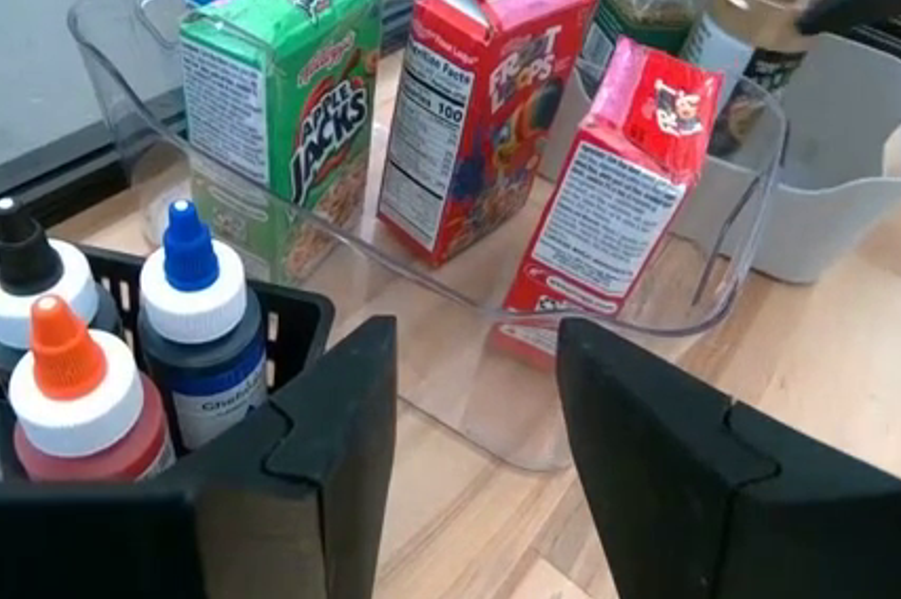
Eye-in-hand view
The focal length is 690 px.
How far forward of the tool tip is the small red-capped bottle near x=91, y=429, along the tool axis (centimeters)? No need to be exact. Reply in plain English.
Only counting the approach direction, the small red-capped bottle near x=91, y=429 is forward of the fingertip plane by 3 cm.
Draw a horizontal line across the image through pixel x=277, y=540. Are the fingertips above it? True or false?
True.
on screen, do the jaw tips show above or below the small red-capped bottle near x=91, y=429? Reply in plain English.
The jaw tips appear above the small red-capped bottle near x=91, y=429 in the photo.
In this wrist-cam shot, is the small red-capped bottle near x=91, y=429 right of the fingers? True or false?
false
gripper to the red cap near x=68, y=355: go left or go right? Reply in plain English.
To bring the tool in line with the red cap near x=68, y=355, nudge it left.
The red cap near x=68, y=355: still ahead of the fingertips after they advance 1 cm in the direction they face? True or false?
true
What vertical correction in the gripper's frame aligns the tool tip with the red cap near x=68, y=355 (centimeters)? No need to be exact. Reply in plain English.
The up/down move of the end effector in its own frame that lines it up with the red cap near x=68, y=355 is 2 cm down.
